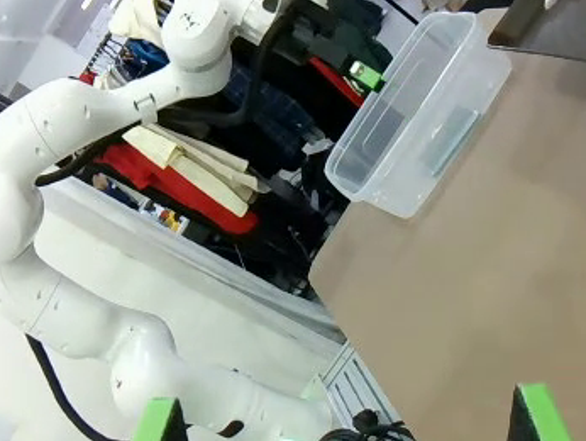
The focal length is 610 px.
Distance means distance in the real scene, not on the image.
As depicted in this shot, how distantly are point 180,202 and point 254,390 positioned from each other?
128.1cm

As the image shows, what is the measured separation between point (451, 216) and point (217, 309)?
137.7 centimetres

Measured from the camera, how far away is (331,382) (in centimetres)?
112.0

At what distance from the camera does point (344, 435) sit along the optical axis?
962 millimetres

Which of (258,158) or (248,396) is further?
(258,158)

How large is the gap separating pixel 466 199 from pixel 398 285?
0.154 meters

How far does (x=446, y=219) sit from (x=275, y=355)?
1.443 metres

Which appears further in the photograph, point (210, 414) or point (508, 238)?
point (210, 414)

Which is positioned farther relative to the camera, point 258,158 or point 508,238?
point 258,158

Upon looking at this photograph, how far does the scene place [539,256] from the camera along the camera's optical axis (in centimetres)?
62.2

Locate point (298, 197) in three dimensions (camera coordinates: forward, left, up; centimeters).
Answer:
(227.3, -2.1, 8.5)

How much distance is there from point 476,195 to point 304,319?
157.6cm

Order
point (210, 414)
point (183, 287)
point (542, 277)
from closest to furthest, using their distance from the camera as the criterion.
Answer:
point (542, 277) → point (210, 414) → point (183, 287)

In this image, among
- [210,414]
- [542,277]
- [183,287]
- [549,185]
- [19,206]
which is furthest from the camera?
[183,287]

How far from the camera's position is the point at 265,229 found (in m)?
2.383

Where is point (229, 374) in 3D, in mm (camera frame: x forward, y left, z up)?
(1004, 109, -257)

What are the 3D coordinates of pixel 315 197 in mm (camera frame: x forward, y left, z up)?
(2310, -86, 87)

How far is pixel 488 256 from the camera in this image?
0.703 m

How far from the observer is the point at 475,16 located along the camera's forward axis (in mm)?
813

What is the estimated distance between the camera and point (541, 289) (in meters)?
0.596

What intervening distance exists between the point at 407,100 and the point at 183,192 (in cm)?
130.8

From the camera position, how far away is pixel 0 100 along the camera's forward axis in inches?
83.84

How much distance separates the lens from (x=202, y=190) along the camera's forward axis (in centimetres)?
212.5
